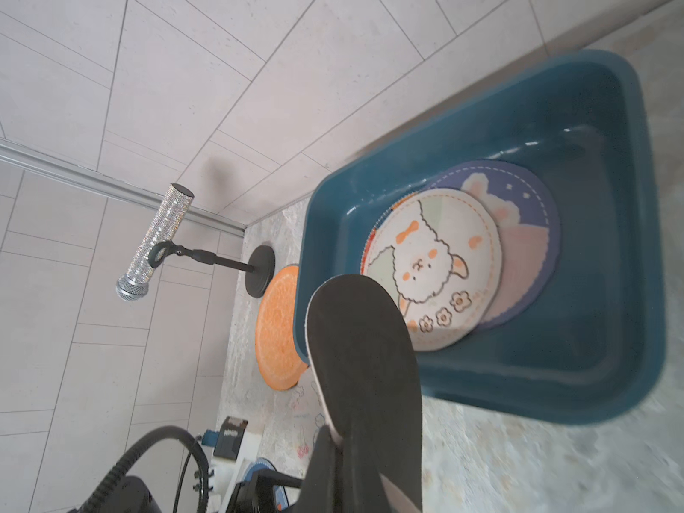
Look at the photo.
d_depth(pixel column 484, row 319, pixel column 670, row 401):
8.6 cm
line length pixel column 484, row 319 to the sheep coaster located at column 431, row 267:
7.5 cm
farther from lens, the sheep coaster located at column 431, row 267 or pixel column 320, row 460:
The sheep coaster located at column 431, row 267
